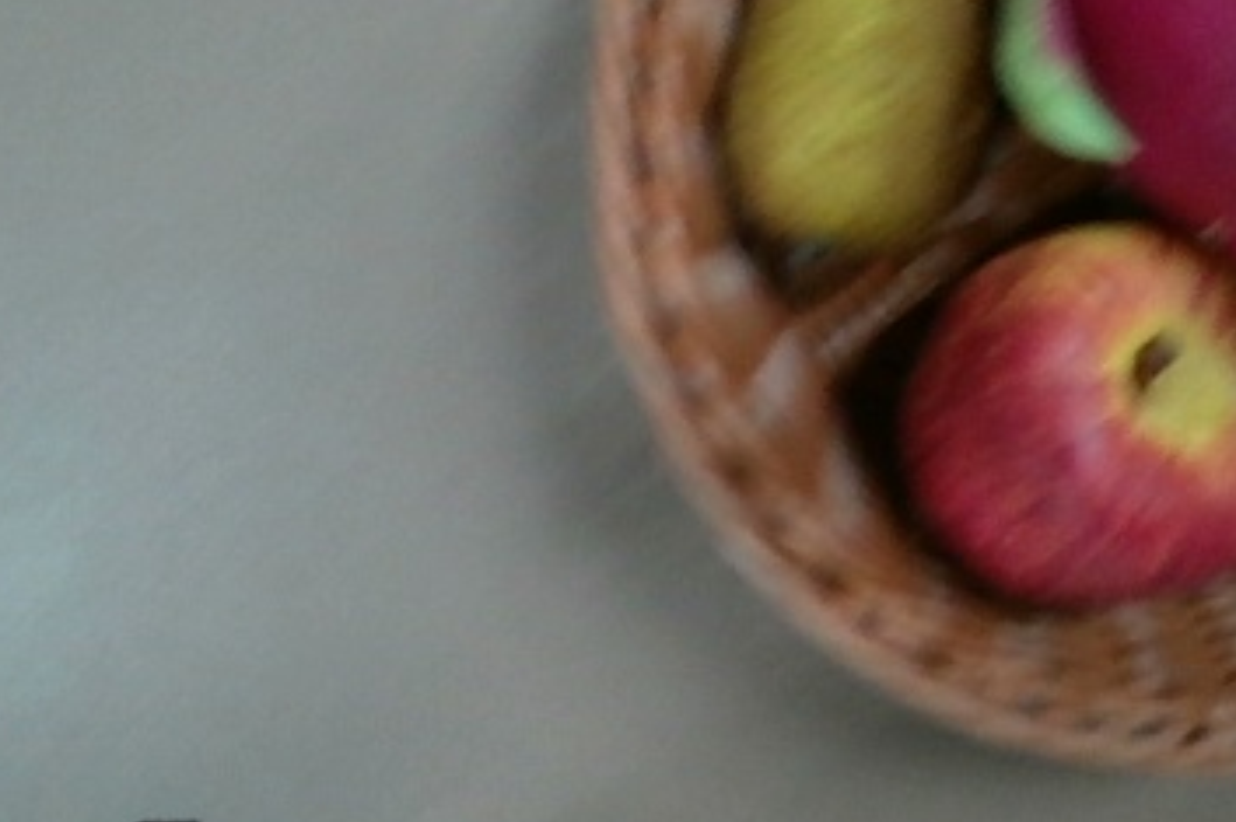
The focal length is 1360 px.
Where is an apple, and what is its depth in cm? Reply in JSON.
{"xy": [1108, 386], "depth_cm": 23.5}
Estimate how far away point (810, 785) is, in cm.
32.4
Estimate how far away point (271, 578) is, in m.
0.310
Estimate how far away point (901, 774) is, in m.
0.325
